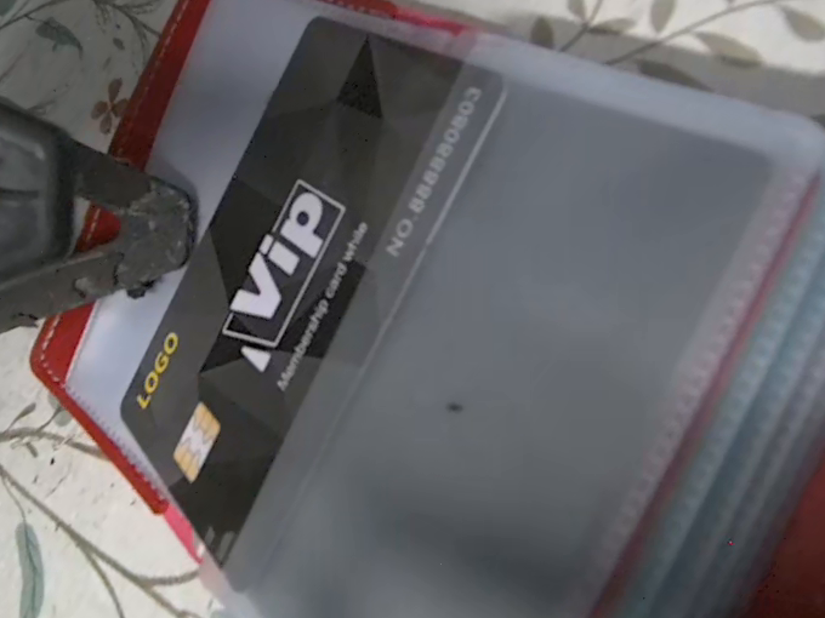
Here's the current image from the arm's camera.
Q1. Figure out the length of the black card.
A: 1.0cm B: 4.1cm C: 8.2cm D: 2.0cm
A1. C

